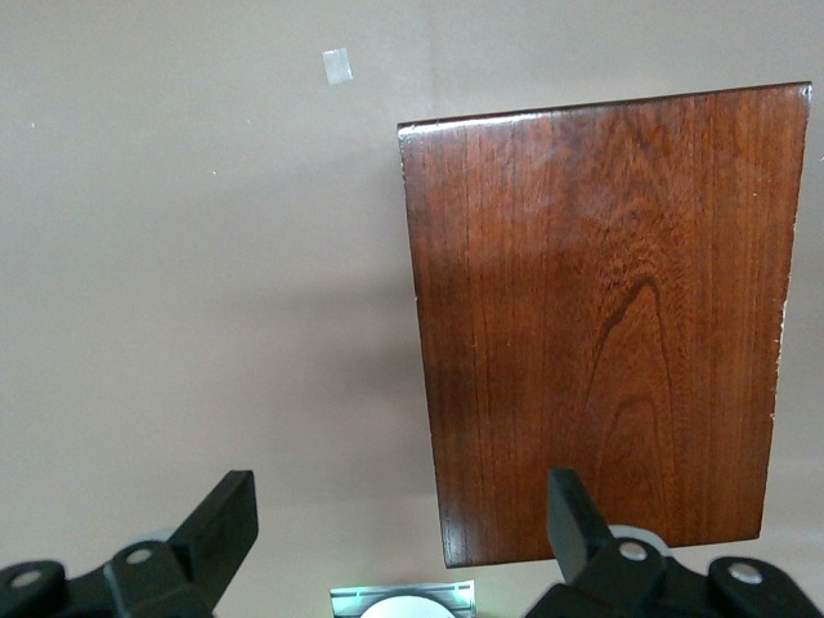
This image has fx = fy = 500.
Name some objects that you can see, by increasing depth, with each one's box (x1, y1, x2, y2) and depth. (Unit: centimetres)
- brown wooden board: [399, 84, 810, 566]; 33.8 cm
- white tape piece: [323, 48, 353, 85]; 48.6 cm

